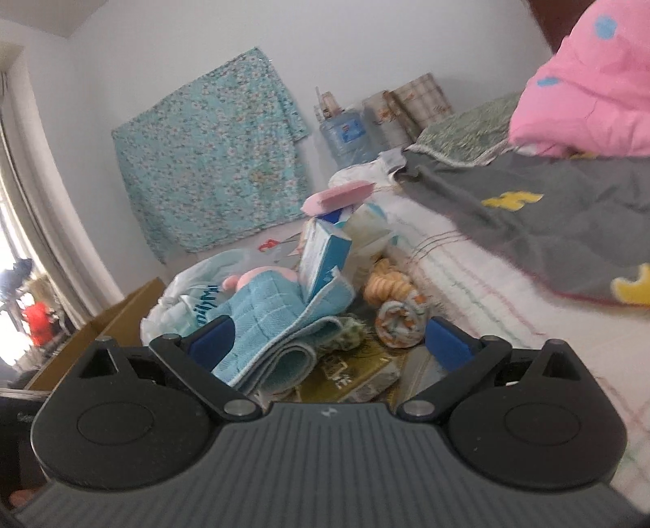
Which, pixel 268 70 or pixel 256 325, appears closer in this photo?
pixel 256 325

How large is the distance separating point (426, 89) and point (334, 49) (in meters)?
0.646

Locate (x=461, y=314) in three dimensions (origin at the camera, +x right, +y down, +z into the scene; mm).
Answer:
(89, 45, 189)

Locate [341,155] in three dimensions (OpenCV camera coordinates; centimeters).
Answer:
(6.6, -55.7, 175.5)

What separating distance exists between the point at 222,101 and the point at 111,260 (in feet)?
4.039

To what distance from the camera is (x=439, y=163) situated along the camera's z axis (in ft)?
1.782

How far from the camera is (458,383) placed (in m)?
0.065

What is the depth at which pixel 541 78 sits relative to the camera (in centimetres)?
36.5

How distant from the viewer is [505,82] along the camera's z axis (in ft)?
5.698

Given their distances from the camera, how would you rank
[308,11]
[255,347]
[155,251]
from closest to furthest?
[255,347] → [308,11] → [155,251]

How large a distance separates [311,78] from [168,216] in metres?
1.337

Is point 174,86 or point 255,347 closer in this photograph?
point 255,347

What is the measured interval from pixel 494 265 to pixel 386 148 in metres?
1.709

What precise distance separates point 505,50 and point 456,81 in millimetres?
604

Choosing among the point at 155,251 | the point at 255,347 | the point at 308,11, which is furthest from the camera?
the point at 155,251

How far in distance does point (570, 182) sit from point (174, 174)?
6.948ft

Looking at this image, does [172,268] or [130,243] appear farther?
[172,268]

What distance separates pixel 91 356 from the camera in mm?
65

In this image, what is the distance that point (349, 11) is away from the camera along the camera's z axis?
1577mm

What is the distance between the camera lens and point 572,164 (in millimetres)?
298

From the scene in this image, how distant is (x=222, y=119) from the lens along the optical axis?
70.23 inches

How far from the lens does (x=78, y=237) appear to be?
1.337 m

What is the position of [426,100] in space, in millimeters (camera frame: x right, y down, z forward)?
(587, -906, 1630)
